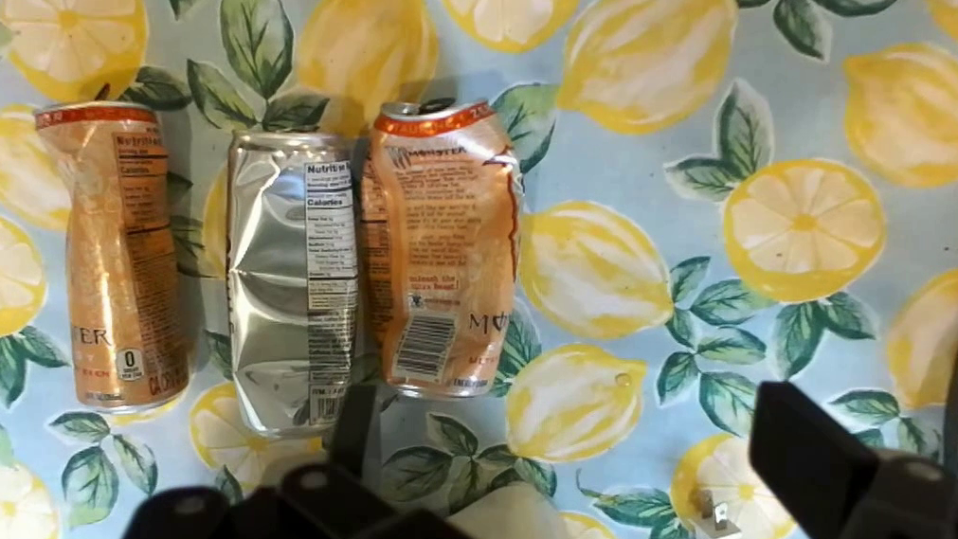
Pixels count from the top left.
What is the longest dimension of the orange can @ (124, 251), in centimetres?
15.2
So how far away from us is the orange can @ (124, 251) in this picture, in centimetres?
34.0
